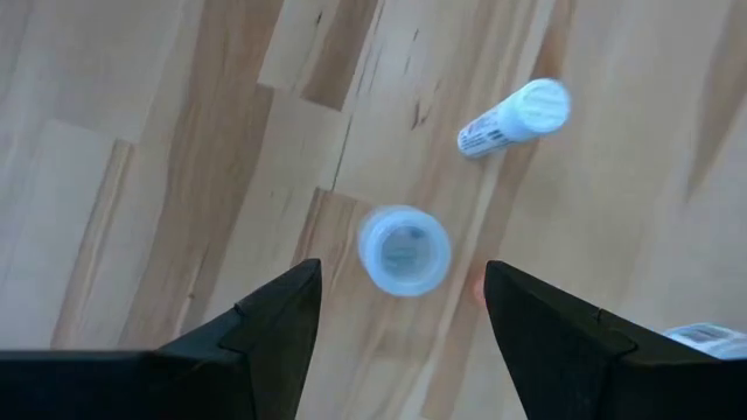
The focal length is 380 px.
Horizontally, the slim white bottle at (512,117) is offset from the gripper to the right.
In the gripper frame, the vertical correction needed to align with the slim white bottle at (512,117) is four centimetres up.
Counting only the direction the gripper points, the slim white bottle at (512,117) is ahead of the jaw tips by four centimetres.
